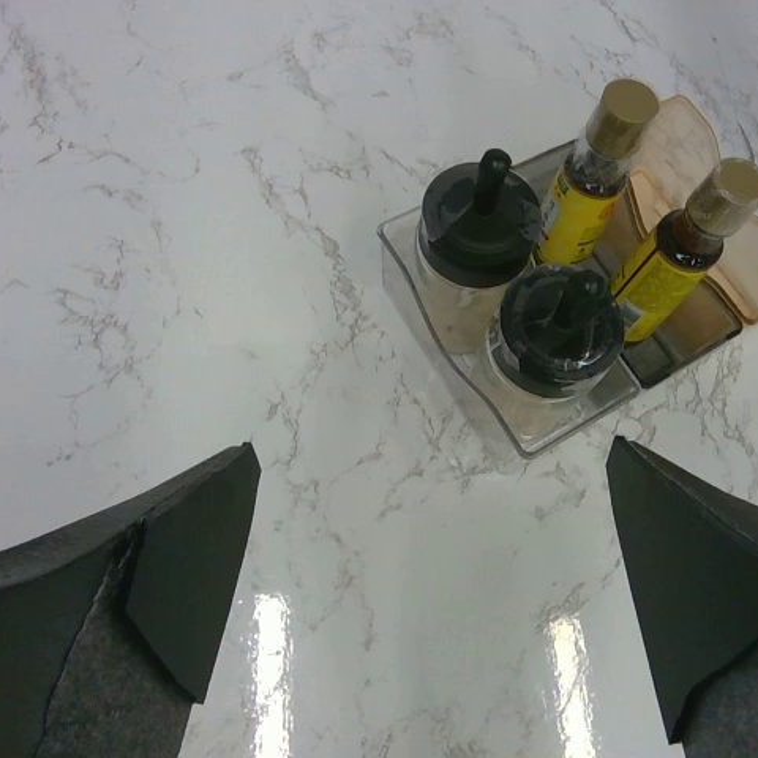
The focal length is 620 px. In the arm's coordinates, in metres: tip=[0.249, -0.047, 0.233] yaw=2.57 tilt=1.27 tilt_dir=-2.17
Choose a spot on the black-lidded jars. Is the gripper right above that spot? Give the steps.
Black-lidded jars: pixel (558, 316)
Going straight down, the gripper lands at: (392, 561)
Offset right in the picture ≈ 0.070 m
Offset up in the picture ≈ 0.098 m
Picture right, in the arm's axes = (cos(yaw), sin(yaw)) = (cos(2.57), sin(2.57)) = (-0.841, 0.541)
Picture up, in the arm's axes = (-sin(yaw), cos(yaw)) = (-0.541, -0.841)
Move = offset right * picture right + offset up * picture up = 0.070 * (-0.841, 0.541) + 0.098 * (-0.541, -0.841) = (-0.112, -0.045) m
Goal = tip + move = (0.249, -0.047) + (-0.112, -0.045) = (0.137, -0.092) m
Distance to move = sqrt((-0.112)^2 + (-0.045)^2) = 0.121 m
Lined up (within 0.02 m)? 0.121 >= 0.02, so no
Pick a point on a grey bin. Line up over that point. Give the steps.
Grey bin: pixel (657, 356)
Going straight down, the gripper lands at: (392, 561)
Offset right in the picture ≈ 0.176 m
Offset up in the picture ≈ 0.136 m
Picture right, in the arm's axes = (cos(yaw), sin(yaw)) = (cos(2.57), sin(2.57)) = (-0.841, 0.541)
Picture up, in the arm's axes = (-sin(yaw), cos(yaw)) = (-0.541, -0.841)
Move = offset right * picture right + offset up * picture up = 0.176 * (-0.841, 0.541) + 0.136 * (-0.541, -0.841) = (-0.222, -0.019) m
Goal = tip + move = (0.249, -0.047) + (-0.222, -0.019) = (0.027, -0.066) m
Distance to move = sqrt((-0.222)^2 + (-0.019)^2) = 0.223 m
Lined up to begin with (within 0.02 m)? 0.223 >= 0.02, so no
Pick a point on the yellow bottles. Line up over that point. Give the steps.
Yellow bottles: pixel (594, 174)
Going straight down, the gripper lands at: (392, 561)
Offset right in the picture ≈ 0.095 m
Offset up in the picture ≈ 0.183 m
Picture right, in the arm's axes = (cos(yaw), sin(yaw)) = (cos(2.57), sin(2.57)) = (-0.841, 0.541)
Picture up, in the arm's axes = (-sin(yaw), cos(yaw)) = (-0.541, -0.841)
Move = offset right * picture right + offset up * picture up = 0.095 * (-0.841, 0.541) + 0.183 * (-0.541, -0.841) = (-0.179, -0.103) m
Goal = tip + move = (0.249, -0.047) + (-0.179, -0.103) = (0.070, -0.150) m
Distance to move = sqrt((-0.179)^2 + (-0.103)^2) = 0.207 m
Lined up to begin with (within 0.02 m)? 0.207 >= 0.02, so no
